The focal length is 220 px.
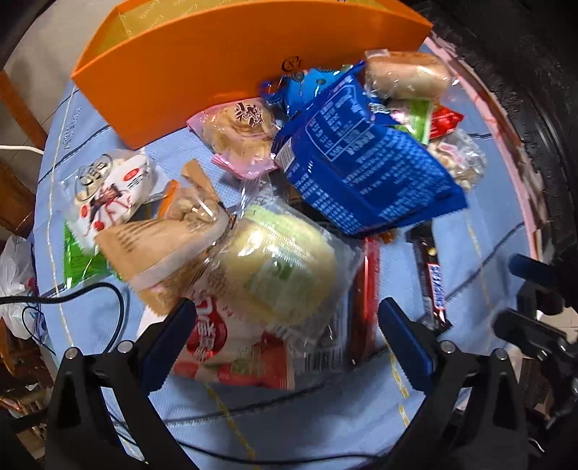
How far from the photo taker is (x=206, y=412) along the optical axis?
14.4cm

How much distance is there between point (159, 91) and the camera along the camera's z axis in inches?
4.98

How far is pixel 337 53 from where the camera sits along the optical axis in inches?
6.00

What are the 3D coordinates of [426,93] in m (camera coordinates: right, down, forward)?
(0.114, -0.119, 0.126)

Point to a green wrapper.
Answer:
(78, 257)

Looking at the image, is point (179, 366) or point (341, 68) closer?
point (179, 366)

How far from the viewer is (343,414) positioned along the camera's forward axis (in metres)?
0.154

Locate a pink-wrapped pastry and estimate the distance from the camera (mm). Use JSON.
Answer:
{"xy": [242, 134], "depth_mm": 154}

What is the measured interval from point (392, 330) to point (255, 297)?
2.69 inches

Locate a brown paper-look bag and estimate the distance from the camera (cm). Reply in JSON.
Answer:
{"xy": [163, 250], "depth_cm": 10.8}

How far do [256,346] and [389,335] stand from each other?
8.3cm

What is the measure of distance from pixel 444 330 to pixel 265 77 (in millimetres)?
295

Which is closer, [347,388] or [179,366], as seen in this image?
[179,366]

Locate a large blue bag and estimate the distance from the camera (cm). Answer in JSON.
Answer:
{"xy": [365, 166], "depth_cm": 10.0}

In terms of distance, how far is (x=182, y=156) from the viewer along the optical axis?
7.06 inches

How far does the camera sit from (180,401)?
14.3 centimetres

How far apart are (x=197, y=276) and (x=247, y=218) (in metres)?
0.048

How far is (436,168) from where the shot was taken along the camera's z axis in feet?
0.297

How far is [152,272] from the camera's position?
0.350 feet

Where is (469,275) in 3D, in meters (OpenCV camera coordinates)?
(0.211, 0.042, 0.189)

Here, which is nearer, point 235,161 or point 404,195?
point 404,195
